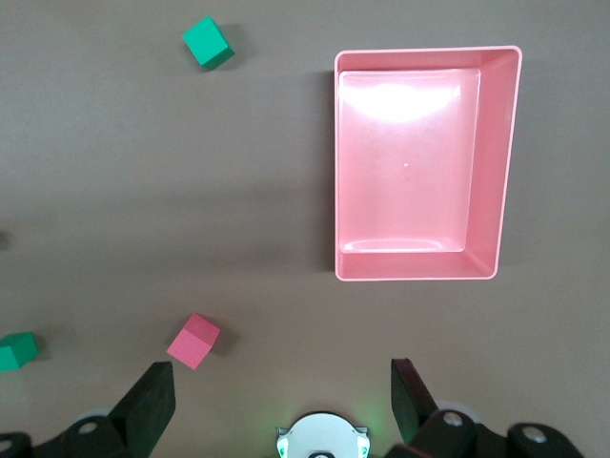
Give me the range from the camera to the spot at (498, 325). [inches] 26.9 in
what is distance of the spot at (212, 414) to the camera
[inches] 29.9 in
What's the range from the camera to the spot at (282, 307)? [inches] 27.1 in
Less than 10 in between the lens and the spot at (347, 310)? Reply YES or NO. NO
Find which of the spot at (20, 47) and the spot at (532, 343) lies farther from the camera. The spot at (532, 343)
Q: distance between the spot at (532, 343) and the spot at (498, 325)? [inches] 3.1 in
